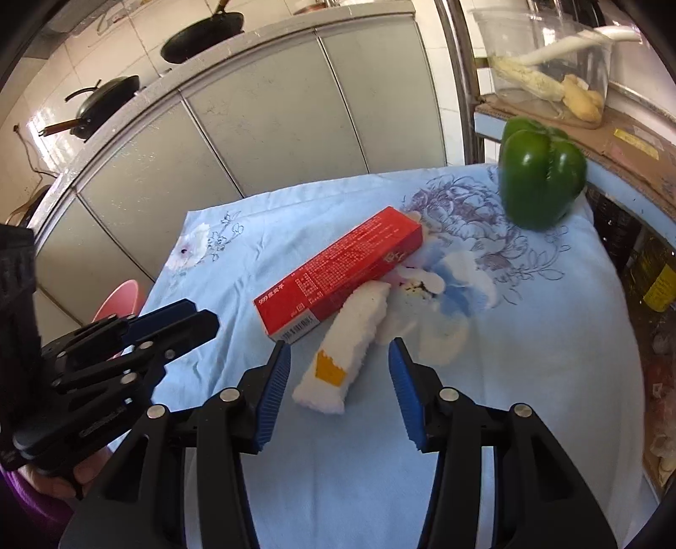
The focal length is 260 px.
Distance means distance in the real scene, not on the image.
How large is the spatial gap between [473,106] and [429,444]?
42.1 cm

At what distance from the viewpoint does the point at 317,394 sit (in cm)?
14.2

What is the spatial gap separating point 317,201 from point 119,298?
41.3 cm

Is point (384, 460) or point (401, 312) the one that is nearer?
point (384, 460)

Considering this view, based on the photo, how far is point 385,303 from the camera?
17.2 centimetres

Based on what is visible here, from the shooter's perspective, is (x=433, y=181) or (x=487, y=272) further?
(x=433, y=181)

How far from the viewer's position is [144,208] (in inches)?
21.54

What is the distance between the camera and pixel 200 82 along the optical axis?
0.434 meters

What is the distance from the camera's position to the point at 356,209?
0.247 metres

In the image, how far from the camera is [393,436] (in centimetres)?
12.4

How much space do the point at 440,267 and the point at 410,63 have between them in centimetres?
84.4

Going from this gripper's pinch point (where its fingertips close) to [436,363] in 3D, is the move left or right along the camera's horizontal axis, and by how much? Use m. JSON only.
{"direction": "right", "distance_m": 0.057}

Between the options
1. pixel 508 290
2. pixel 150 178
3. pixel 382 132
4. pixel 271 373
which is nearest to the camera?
pixel 271 373

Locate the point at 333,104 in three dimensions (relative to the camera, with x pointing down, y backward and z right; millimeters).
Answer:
(-501, -629, -14)

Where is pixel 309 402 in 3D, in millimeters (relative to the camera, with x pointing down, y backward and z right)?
(73, -141, -17)

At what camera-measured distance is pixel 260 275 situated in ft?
0.792

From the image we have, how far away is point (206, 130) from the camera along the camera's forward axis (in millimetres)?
522

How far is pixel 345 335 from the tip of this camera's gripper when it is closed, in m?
0.028

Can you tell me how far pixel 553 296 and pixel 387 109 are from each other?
799 millimetres

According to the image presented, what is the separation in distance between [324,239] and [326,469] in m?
0.190

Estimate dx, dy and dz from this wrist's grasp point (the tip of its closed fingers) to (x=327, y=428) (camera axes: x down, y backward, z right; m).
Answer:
(0.053, -0.009, -0.008)

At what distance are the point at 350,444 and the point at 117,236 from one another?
790 millimetres

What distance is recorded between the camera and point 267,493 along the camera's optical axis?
11.7 cm

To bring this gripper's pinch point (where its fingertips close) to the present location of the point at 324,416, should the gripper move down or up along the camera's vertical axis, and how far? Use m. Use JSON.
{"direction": "down", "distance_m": 0.048}

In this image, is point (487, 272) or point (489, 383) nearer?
point (489, 383)

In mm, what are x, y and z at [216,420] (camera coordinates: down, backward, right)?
(42, -62, -36)

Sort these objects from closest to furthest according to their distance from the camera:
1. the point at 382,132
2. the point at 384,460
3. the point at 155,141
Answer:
the point at 384,460 < the point at 155,141 < the point at 382,132
